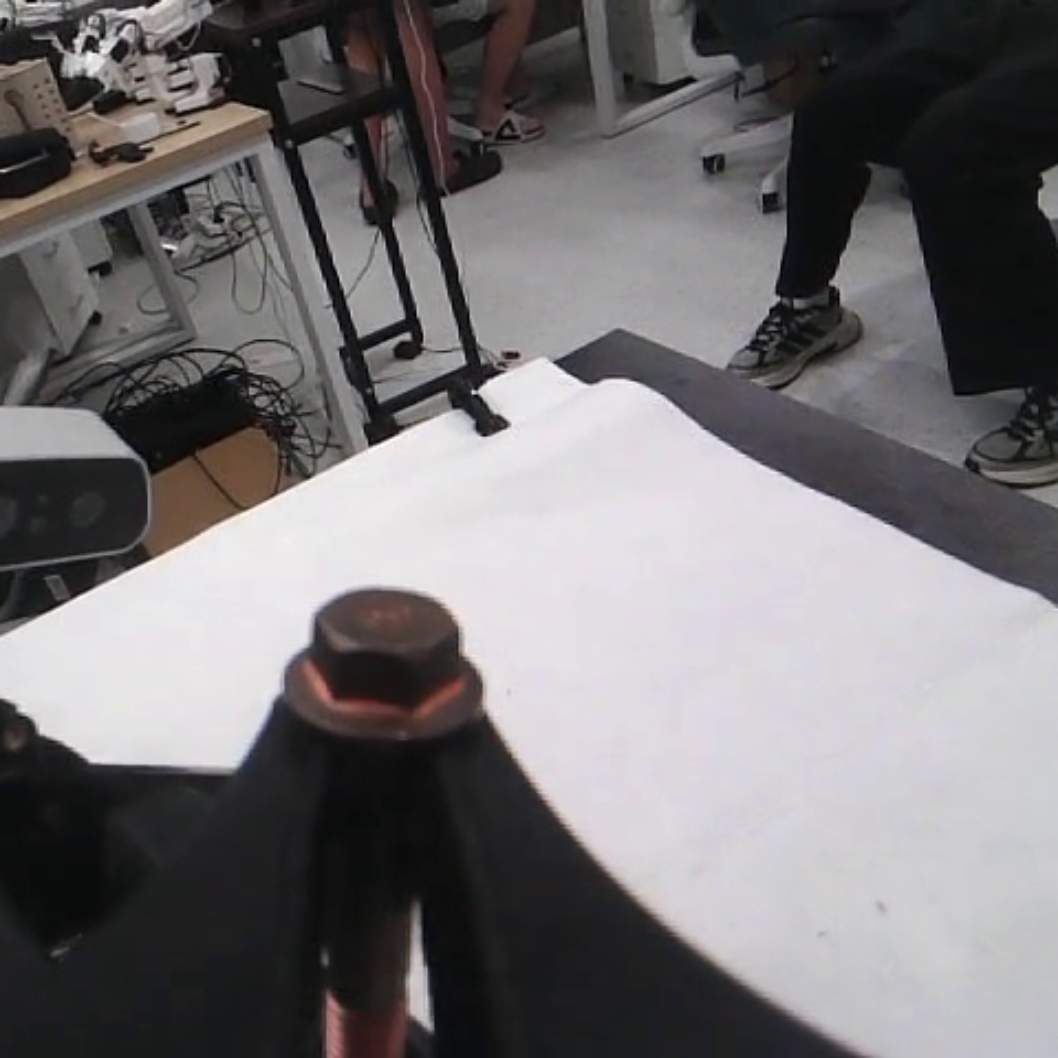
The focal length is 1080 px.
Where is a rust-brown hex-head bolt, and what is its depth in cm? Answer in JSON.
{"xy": [384, 671], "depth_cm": 10.1}
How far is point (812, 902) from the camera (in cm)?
41.2
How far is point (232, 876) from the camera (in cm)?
8.0
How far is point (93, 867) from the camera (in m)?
0.19
